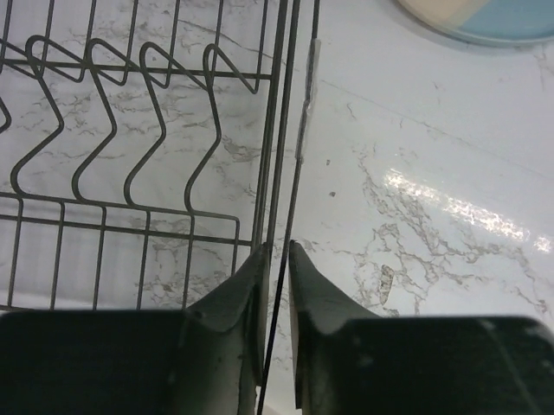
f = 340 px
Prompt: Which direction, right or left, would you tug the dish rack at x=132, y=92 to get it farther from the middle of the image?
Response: left

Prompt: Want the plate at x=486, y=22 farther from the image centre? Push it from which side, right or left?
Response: left

